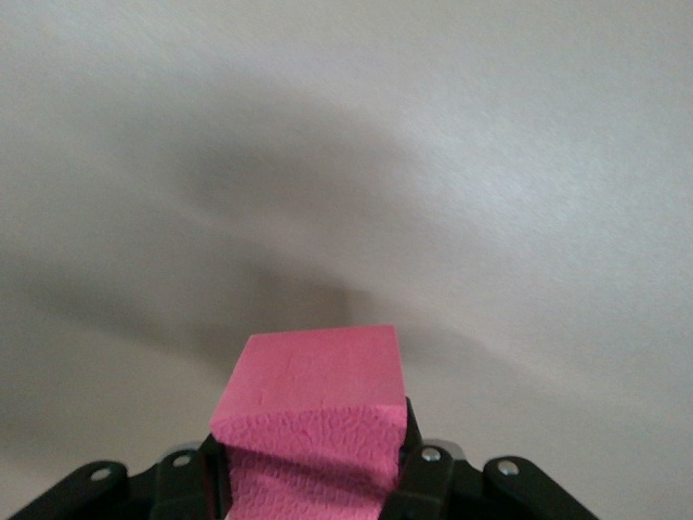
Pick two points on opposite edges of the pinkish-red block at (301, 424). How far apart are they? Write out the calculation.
Real span ~ 5.5 cm
Opposite edges: (211, 427), (405, 421)
Span in the image = sqrt((405 - 211)**2 + (427 - 421)**2) = 194 px
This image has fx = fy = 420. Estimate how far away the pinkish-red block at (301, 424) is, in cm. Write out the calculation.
Distance = focal length * real span / span in the image = 420 * 5.5 / 194 = 11.9 cm
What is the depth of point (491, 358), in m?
0.216
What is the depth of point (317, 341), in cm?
15.8
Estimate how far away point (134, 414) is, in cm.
24.4
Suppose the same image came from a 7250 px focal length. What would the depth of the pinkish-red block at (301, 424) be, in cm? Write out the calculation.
Distance = focal length * real span / span in the image = 7250 * 5.5 / 194 = 205.5 cm
